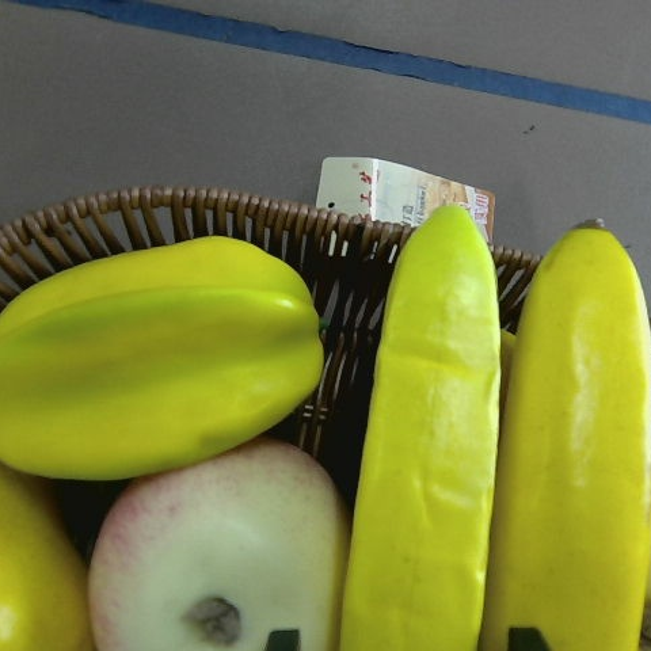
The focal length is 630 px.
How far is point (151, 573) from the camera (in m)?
0.156
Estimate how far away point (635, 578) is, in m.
0.149
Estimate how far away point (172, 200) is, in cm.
19.5
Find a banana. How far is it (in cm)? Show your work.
Position in the image: (414, 596)
Endpoints: (368, 425), (497, 438)
Size in pixels = √((497 − 368)² + (438 − 425)²) = 130 px
Actual size ≈ 3.1 cm
Depth = focal length × actual size ÷ size in pixels = 630 × 3.1 ÷ 130 = 15.0 cm
